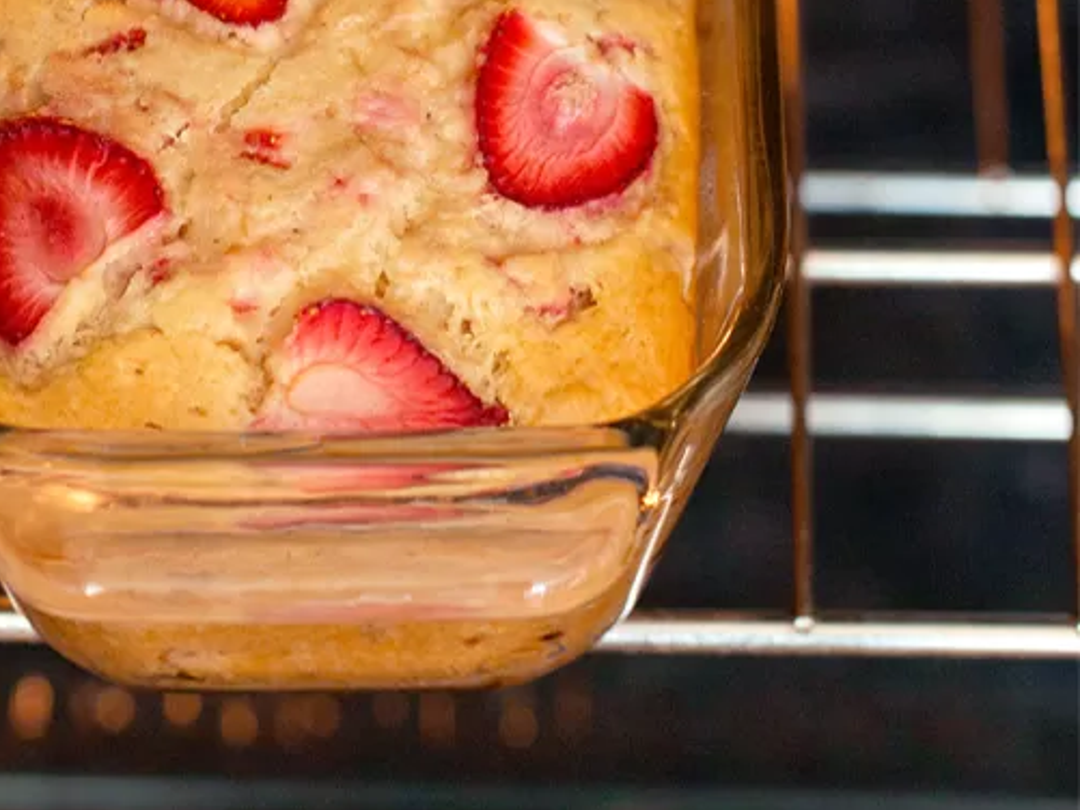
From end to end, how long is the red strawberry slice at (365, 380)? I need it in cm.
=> Approximately 3 centimeters
